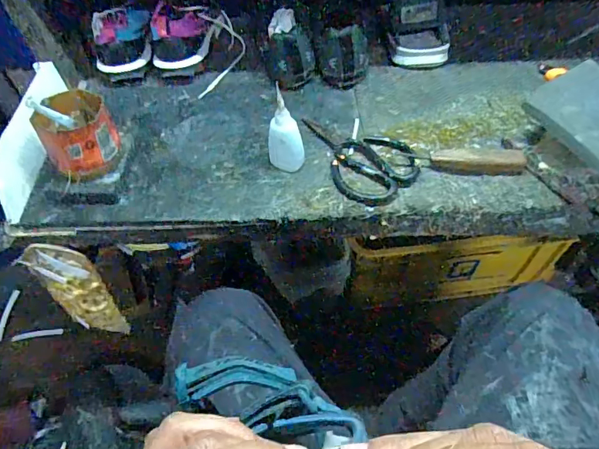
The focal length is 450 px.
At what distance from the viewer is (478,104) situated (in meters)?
0.616

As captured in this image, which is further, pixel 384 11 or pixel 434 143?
pixel 384 11

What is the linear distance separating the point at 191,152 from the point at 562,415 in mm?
513

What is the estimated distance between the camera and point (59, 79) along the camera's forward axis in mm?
630

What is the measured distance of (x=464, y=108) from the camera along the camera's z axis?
61.2 centimetres

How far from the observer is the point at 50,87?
2.035ft

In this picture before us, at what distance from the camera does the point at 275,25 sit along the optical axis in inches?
26.46

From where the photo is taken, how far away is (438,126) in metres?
0.590

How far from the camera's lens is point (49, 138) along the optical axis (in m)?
0.522

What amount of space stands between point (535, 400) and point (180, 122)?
0.543 meters

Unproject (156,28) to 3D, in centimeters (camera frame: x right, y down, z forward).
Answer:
(-21.4, -29.4, 67.9)

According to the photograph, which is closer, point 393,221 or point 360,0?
point 393,221

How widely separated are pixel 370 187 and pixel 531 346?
0.824 feet

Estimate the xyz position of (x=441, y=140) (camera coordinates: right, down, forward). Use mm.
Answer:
(179, -105, 570)

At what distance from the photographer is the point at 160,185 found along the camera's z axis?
0.557 m

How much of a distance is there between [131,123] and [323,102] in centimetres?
26.8

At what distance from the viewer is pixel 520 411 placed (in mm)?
457

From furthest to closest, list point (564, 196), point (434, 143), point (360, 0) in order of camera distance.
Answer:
point (360, 0) → point (434, 143) → point (564, 196)

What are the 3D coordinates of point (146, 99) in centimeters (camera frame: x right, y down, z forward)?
(-22.0, -17.9, 65.3)

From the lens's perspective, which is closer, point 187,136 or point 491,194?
point 491,194

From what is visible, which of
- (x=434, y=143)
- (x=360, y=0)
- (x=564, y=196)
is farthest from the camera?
(x=360, y=0)

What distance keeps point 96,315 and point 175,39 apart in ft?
1.403

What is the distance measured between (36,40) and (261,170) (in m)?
0.345
